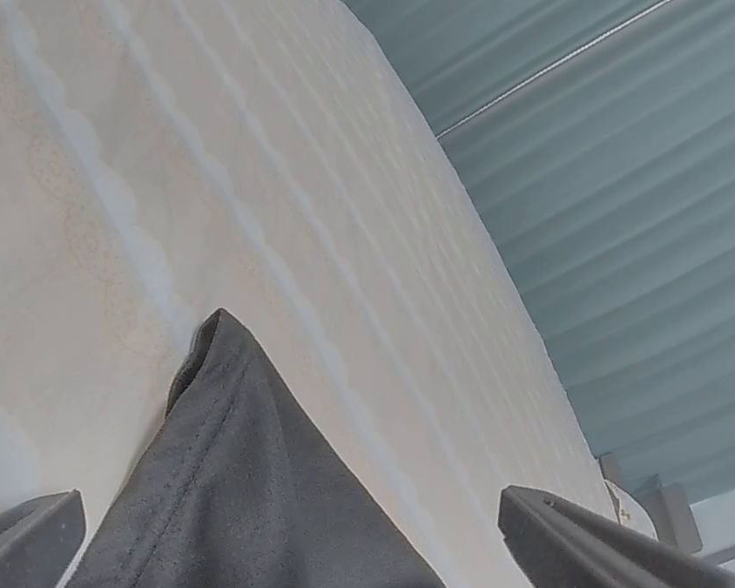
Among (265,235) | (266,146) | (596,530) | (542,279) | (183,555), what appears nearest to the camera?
(596,530)

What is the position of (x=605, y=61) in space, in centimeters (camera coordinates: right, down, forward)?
(75.0, -69.3, 123.4)

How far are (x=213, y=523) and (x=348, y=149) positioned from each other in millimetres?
363

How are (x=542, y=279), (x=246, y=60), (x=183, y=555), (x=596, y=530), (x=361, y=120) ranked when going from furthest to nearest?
(x=542, y=279)
(x=361, y=120)
(x=246, y=60)
(x=183, y=555)
(x=596, y=530)

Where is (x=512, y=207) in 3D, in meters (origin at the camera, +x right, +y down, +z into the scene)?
(0.475, -0.275, 1.451)

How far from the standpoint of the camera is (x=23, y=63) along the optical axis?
127 millimetres

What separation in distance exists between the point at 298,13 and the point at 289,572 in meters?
0.611

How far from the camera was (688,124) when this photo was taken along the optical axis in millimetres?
1217

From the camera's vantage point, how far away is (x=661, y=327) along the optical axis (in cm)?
141.7

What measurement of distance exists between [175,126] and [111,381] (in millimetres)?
135

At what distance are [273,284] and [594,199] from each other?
55.88 inches

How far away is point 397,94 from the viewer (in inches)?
37.14

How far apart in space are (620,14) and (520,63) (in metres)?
0.355

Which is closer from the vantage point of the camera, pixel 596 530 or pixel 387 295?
pixel 596 530

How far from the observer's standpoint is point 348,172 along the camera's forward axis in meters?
0.388

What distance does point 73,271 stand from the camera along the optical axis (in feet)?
0.397

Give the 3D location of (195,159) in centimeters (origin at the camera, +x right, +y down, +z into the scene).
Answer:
(-8.1, -6.5, 20.1)

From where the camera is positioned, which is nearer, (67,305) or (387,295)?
(67,305)

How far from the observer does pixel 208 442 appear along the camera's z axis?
134 millimetres

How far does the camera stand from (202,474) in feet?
0.418

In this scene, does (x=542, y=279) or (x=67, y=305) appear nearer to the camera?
(x=67, y=305)

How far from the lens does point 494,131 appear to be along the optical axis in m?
1.394

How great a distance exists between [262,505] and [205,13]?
0.323 meters
